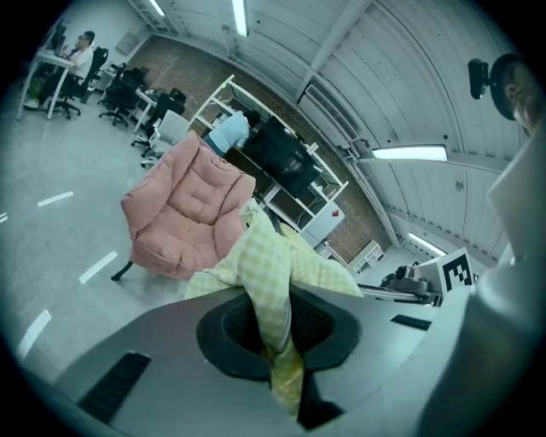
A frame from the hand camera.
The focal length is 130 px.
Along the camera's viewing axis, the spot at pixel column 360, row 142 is 2.26 m out.
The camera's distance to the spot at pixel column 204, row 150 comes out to 0.78 m.
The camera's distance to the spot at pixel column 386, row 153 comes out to 1.45 m.
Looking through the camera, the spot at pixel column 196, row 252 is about 0.58 m away.
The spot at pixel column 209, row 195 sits 0.86 m from the camera.
